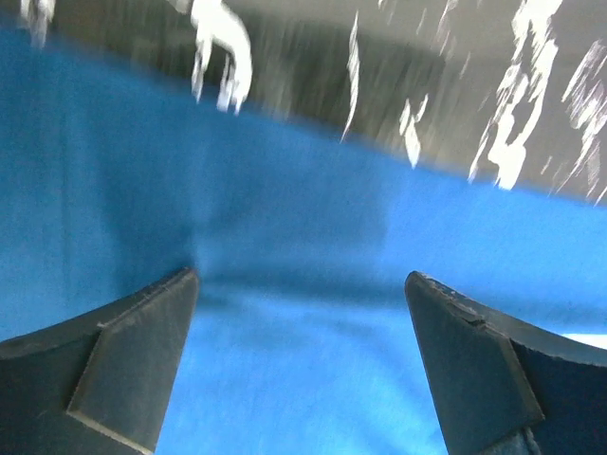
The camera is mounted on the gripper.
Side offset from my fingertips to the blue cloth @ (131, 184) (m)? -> left: 0.058 meters
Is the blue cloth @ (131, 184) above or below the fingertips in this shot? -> above
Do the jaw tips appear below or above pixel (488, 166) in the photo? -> below
